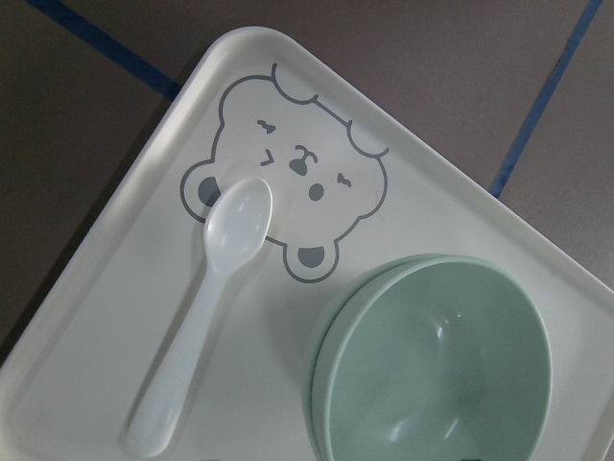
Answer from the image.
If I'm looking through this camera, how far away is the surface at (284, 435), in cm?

26.3 centimetres

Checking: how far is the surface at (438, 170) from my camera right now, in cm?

28.7 centimetres

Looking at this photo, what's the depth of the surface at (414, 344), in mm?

266 millimetres

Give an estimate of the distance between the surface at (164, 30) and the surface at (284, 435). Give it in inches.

9.3 inches

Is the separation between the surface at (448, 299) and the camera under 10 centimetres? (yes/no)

No

